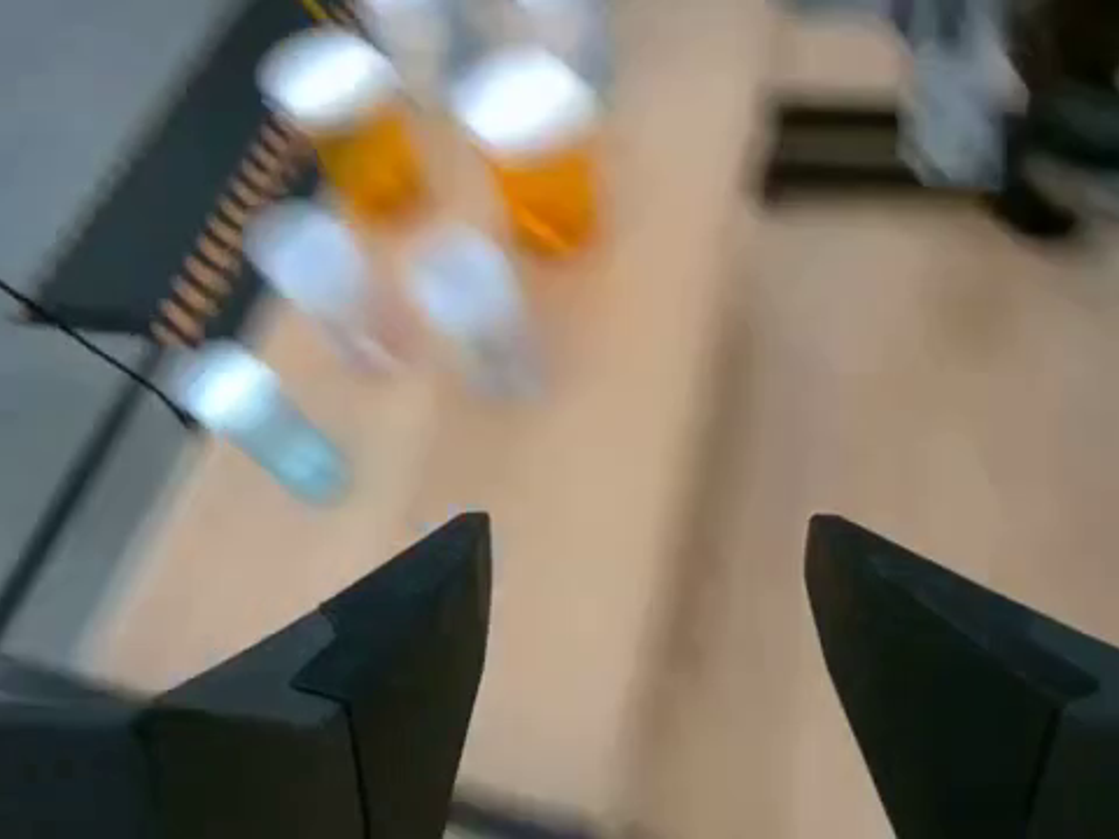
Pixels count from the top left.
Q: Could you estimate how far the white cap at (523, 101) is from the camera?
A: 26.5 cm
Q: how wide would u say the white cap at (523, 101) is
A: 4.3 cm
